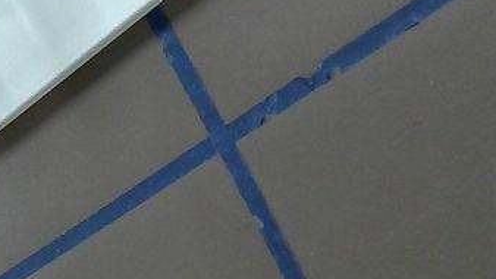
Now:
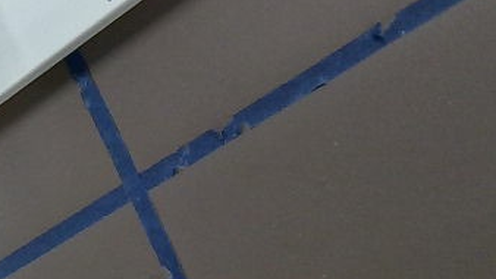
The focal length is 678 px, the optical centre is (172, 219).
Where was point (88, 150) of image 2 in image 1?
[173, 105]
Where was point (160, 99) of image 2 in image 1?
[246, 49]
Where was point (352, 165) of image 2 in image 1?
[450, 103]
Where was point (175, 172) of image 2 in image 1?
[263, 121]
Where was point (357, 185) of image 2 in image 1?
[455, 123]
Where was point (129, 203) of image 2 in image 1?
[217, 154]
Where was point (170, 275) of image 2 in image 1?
[262, 224]
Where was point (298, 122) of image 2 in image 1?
[391, 63]
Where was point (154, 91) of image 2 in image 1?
[239, 42]
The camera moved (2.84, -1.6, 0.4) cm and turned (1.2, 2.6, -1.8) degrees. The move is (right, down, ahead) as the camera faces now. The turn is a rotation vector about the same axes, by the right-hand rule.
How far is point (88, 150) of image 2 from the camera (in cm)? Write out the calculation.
In image 1: (173, 105)
Lens distortion: small
Corrected for the turn = (173, 105) rotated by (-1.2, -2.6, 1.8) degrees = (146, 119)
Shift in x = 146 - 88 = 58 px
Pixels from centre = 146 - 172 = -26 px
Depth = (focal length × move right - pixels from centre × move ahead) / shift = (678 × 2.84 - (-26) × 0.4) / 58 = (1925.52 - (-10.4)) / 58 = 1935.92 / 58 = 33.4 cm
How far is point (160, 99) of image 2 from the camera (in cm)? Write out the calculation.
In image 1: (246, 49)
Lens distortion: small
Corrected for the turn = (246, 49) rotated by (-1.2, -2.6, 1.8) degrees = (220, 67)
Shift in x = 220 - 160 = 60 px
Pixels from centre = 220 - 172 = 48 px
Depth = (focal length × move right - pixels from centre × move ahead) / shift = (678 × 2.84 - 48 × 0.4) / 60 = (1925.52 - 19.2) / 60 = 1906.32 / 60 = 31.8 cm
